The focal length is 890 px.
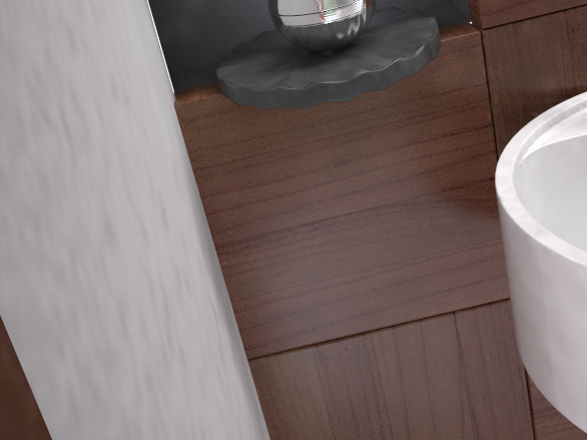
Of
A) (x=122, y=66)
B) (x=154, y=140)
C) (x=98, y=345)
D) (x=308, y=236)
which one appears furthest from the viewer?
(x=308, y=236)

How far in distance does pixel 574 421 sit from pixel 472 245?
280 millimetres

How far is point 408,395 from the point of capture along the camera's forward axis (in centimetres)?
107

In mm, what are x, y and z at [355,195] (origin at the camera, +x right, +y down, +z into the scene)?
(65, -26, 940)

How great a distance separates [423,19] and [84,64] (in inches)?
18.3

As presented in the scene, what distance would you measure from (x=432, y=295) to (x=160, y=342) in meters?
0.54

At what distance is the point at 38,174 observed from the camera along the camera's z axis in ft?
1.13

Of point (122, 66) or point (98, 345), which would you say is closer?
point (98, 345)

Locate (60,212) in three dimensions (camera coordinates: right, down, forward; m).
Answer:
(-0.10, 0.00, 0.36)

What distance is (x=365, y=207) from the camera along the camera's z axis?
0.95 metres

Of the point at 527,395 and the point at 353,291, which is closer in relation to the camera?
the point at 353,291

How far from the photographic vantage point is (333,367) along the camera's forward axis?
1037mm

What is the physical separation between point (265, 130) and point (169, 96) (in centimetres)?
10

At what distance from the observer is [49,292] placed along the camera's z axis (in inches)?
12.8

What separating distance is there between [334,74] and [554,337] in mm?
287

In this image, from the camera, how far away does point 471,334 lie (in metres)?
1.04

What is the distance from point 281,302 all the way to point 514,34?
14.8 inches

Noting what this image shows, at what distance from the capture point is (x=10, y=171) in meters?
0.31

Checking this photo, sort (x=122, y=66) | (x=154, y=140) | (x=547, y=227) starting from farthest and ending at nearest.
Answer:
(x=547, y=227) > (x=154, y=140) > (x=122, y=66)

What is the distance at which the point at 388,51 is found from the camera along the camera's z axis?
809 millimetres

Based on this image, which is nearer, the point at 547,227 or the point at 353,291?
the point at 547,227

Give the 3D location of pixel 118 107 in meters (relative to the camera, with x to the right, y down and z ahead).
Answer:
(-0.11, -0.07, 0.56)

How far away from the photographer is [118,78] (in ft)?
1.91
